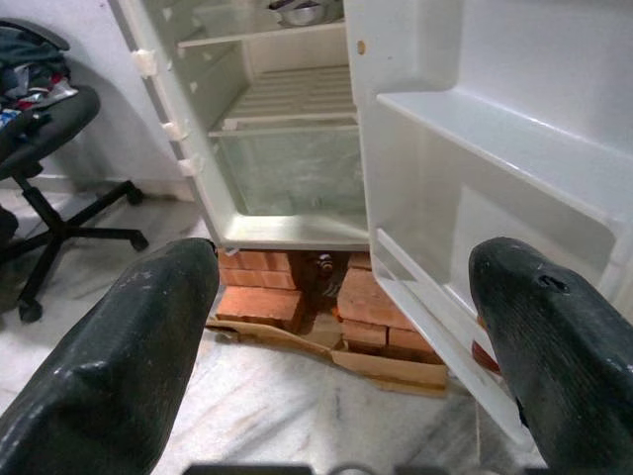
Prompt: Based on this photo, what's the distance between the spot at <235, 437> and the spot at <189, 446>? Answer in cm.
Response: about 9.8 centimetres

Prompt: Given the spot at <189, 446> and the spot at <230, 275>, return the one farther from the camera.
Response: the spot at <230, 275>

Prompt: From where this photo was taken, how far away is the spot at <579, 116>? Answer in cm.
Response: about 32.3 centimetres

